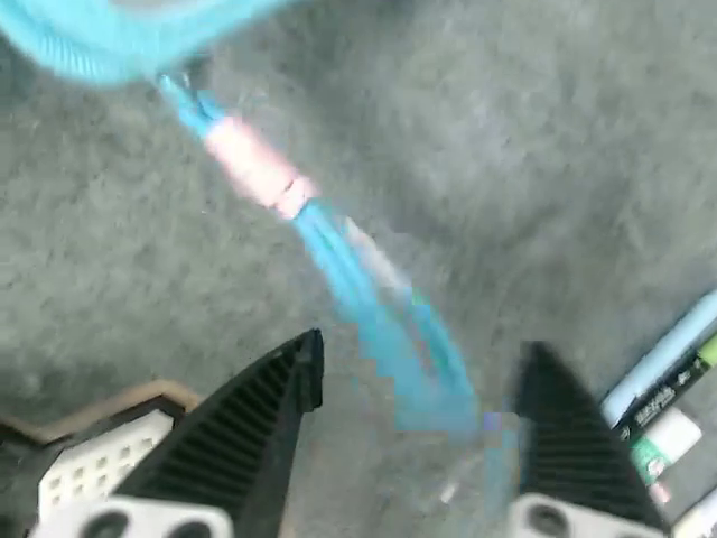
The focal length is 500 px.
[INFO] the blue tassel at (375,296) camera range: 9.4 in
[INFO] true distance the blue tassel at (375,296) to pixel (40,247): 5.7 in
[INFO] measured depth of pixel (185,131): 8.3 in
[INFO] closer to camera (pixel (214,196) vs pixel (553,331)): pixel (214,196)
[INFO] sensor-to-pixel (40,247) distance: 8.4 in
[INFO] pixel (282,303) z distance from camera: 9.2 in
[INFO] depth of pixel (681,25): 9.1 in
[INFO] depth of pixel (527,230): 9.5 in
